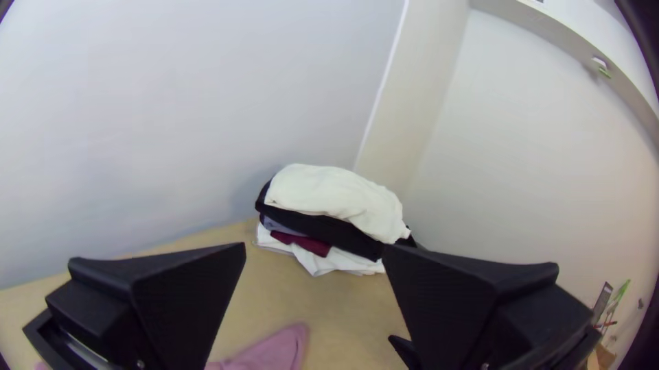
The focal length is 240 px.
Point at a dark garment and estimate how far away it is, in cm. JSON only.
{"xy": [314, 246], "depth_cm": 52.4}
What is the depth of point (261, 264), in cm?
51.3
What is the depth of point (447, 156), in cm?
150.7
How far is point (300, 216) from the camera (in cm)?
50.3
